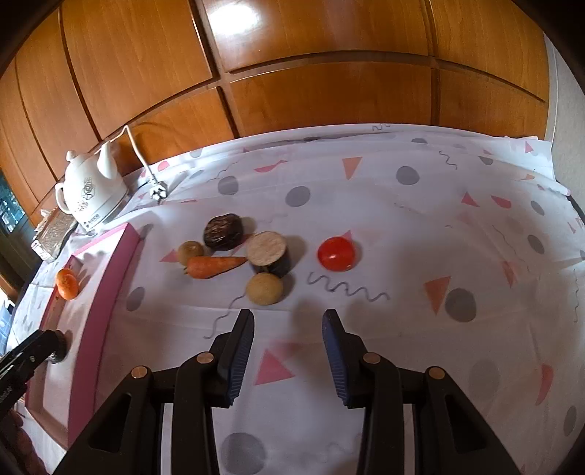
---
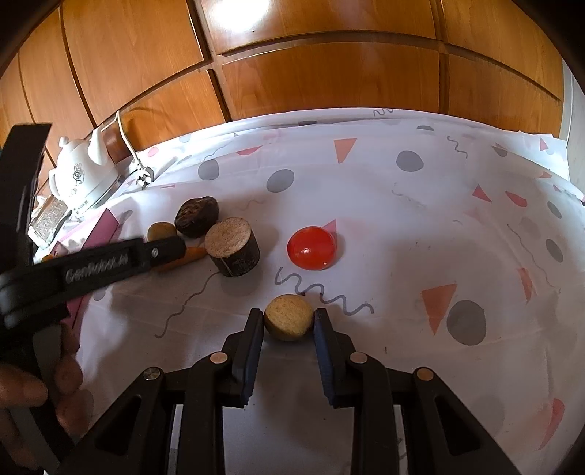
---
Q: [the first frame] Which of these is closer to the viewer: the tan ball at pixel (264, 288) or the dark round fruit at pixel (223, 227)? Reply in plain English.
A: Out of the tan ball at pixel (264, 288) and the dark round fruit at pixel (223, 227), closest to the camera is the tan ball.
